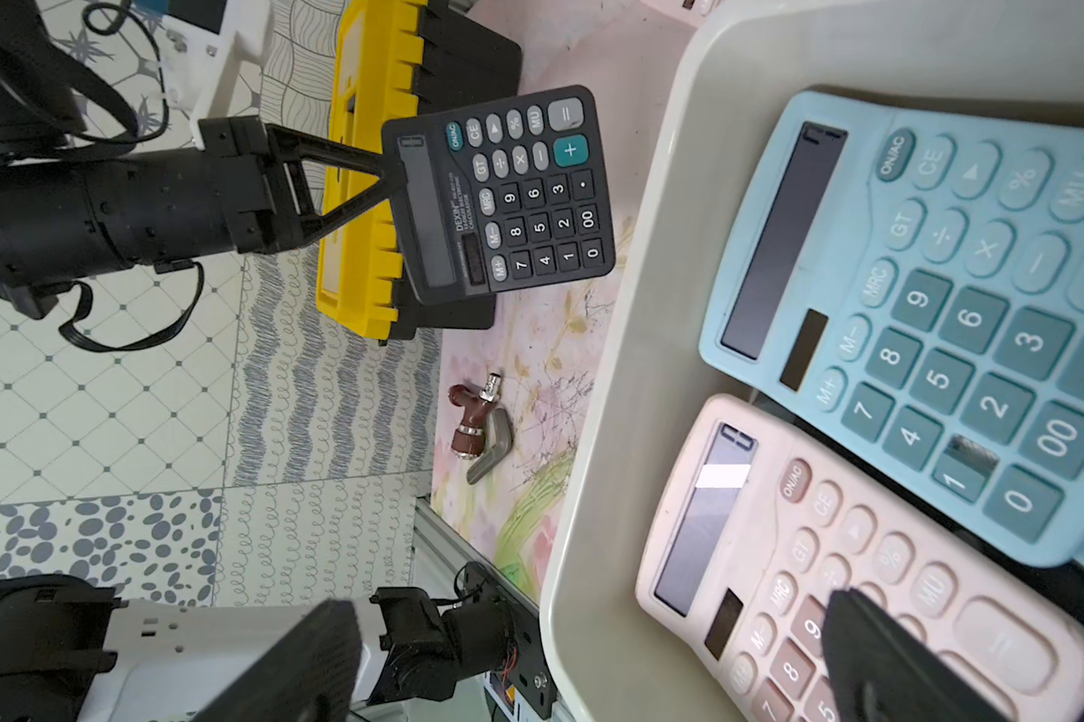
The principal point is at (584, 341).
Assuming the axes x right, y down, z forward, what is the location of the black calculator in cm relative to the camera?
(-5.6, -7.5, 35.1)
